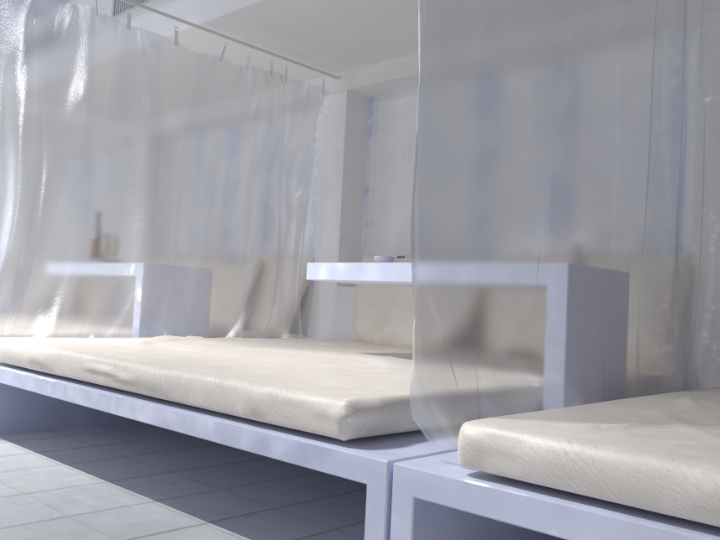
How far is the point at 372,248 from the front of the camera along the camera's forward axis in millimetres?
4498

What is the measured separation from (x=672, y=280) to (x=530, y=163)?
0.97 meters

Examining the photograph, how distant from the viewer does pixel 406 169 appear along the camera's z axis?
14.3 ft

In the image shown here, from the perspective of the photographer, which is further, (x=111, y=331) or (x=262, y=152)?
(x=262, y=152)

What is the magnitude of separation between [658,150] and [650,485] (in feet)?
5.19

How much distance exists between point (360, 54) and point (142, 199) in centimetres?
151

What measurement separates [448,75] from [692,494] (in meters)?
0.94

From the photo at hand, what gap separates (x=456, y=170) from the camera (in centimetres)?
162

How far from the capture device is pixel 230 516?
204cm

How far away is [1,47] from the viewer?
10.0ft

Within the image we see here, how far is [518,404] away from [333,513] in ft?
2.15

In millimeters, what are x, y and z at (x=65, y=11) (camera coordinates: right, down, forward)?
(-1296, -1139, 3230)

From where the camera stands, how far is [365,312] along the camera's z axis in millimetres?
4044

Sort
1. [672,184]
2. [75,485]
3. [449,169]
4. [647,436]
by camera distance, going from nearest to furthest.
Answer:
[647,436]
[449,169]
[75,485]
[672,184]

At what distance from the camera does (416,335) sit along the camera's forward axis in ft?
4.79

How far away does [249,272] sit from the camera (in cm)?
403

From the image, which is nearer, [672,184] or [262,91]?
[672,184]

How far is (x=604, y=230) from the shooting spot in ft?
6.94

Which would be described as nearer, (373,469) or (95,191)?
(373,469)

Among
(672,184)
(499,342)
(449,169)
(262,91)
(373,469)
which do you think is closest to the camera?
(373,469)

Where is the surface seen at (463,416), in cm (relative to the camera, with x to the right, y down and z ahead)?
(21, 29, 149)

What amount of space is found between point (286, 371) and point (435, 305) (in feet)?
2.16

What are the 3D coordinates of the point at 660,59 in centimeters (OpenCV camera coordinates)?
(98, -69, 245)
